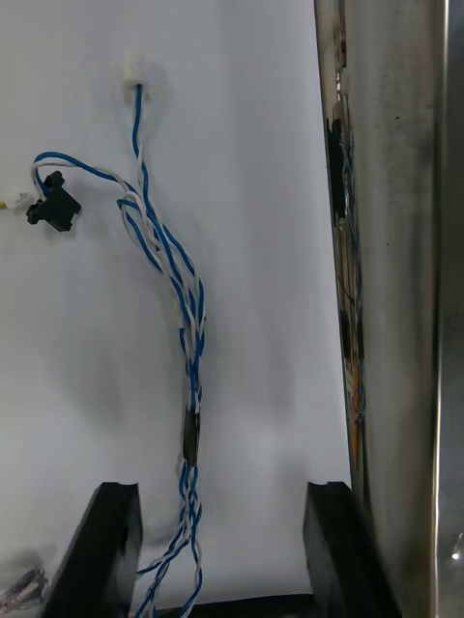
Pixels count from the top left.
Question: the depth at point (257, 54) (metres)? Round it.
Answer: 0.09 m

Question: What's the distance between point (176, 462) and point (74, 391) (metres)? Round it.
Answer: 0.04 m

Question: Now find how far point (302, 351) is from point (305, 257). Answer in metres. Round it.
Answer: 0.03 m

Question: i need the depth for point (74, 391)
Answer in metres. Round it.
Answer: 0.12 m

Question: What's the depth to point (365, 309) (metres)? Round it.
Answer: 0.11 m

